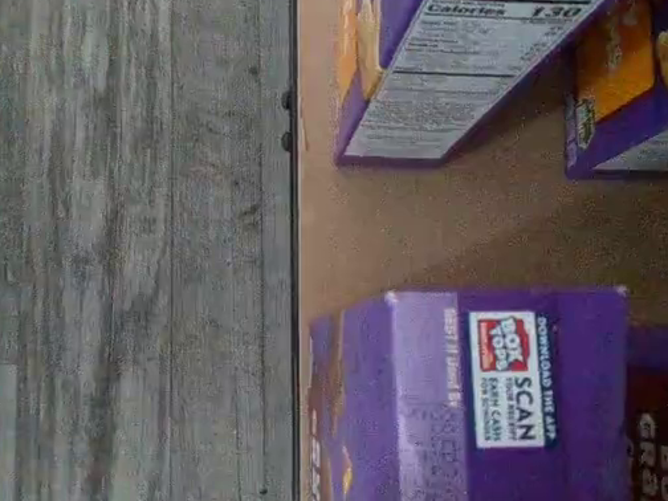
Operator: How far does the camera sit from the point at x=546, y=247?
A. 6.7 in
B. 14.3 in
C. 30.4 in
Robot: B
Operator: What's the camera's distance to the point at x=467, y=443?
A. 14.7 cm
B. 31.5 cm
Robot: A
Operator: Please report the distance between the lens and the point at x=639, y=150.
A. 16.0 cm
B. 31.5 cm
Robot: B
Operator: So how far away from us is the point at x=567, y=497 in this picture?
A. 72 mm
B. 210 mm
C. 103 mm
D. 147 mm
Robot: D
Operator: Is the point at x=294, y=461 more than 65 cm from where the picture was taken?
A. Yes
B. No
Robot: B
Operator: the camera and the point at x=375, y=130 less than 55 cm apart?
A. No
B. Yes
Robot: B
